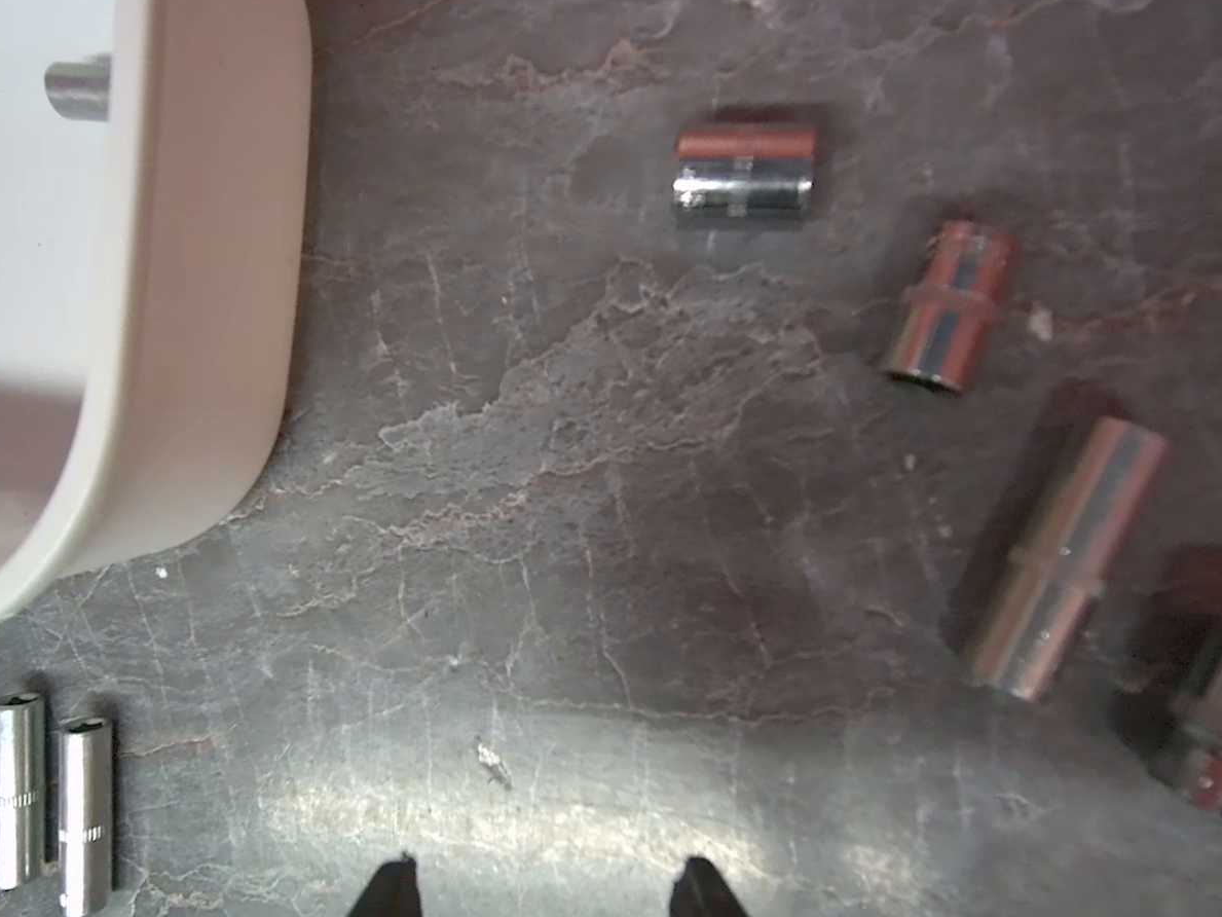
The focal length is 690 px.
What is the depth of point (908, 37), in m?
0.133
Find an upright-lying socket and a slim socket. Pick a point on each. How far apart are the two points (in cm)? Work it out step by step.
Upright-lying socket: at (1058, 562), depth ≈ 12.1 cm
Slim socket: at (16, 712), depth ≈ 18.3 cm
Difference across the image ≈ 23.2 cm
Depth difference = 18.3 − 12.1 = 6.2 cm
Distance = √(difference across the image² + depth difference²) = √(23.2² + 6.2²) = 24.0 cm
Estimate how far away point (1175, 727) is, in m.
0.122
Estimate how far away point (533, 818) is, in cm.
15.9
